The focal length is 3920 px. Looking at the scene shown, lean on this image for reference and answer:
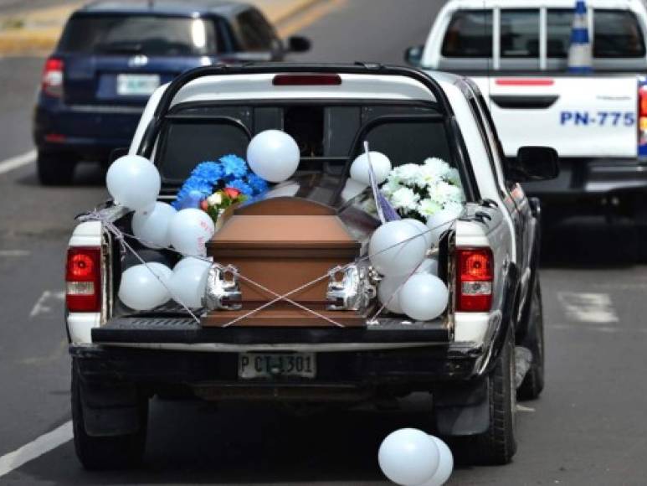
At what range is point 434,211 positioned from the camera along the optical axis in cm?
1585

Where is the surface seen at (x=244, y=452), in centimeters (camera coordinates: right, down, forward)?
(-34, 91, 1713)

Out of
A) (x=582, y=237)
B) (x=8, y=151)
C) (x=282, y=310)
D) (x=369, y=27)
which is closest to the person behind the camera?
(x=282, y=310)

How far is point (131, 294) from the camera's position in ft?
49.9

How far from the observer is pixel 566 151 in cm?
2805

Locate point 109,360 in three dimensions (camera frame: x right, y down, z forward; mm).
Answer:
(-820, 450, 15005)

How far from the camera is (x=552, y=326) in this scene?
24076 mm

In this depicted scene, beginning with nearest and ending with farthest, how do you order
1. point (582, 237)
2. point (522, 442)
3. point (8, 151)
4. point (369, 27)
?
point (522, 442)
point (582, 237)
point (8, 151)
point (369, 27)

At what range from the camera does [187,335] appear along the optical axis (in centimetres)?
1472

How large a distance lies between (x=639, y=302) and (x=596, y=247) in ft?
17.1

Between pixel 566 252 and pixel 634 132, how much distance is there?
3.12 metres

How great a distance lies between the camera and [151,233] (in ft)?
52.5

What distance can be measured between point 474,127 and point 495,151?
1408mm

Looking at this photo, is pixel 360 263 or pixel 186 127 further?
pixel 186 127

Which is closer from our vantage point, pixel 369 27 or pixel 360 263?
pixel 360 263

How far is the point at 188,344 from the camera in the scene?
14763 mm

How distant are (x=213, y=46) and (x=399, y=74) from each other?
19.8 m

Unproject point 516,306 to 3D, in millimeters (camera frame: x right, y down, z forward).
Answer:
(837, 273, 16945)

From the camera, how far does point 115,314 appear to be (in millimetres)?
15351

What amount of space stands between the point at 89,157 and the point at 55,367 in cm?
1506

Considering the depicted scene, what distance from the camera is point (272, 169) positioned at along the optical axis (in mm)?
16304

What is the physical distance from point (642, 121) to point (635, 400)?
28.1 ft
